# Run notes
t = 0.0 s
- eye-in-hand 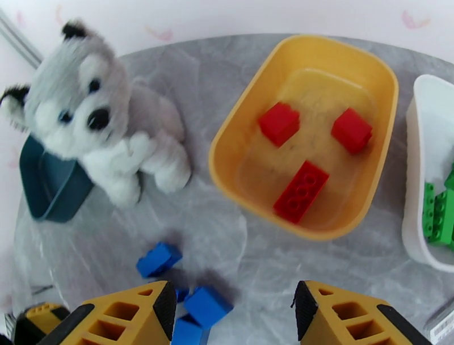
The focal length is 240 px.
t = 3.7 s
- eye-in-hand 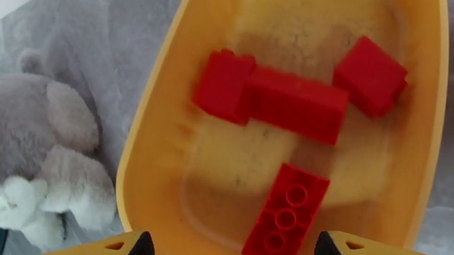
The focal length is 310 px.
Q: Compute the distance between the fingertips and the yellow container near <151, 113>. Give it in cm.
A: 10.7
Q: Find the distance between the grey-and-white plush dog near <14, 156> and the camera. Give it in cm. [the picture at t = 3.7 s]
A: 15.3
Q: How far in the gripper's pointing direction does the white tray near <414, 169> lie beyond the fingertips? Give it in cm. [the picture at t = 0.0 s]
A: 12.2
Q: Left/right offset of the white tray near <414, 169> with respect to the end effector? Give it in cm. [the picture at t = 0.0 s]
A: right 19.4
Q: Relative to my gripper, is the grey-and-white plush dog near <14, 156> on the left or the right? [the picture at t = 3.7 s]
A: left
